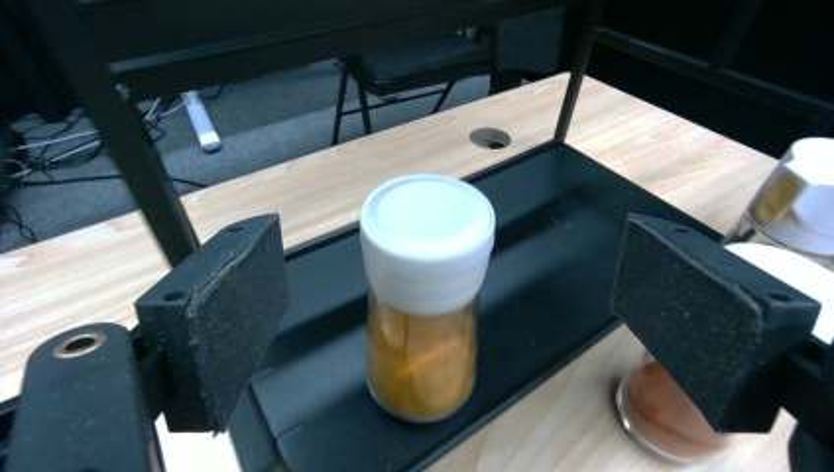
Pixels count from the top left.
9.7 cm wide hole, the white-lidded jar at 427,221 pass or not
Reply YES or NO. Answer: YES.
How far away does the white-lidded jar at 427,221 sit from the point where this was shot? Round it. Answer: 17 cm.
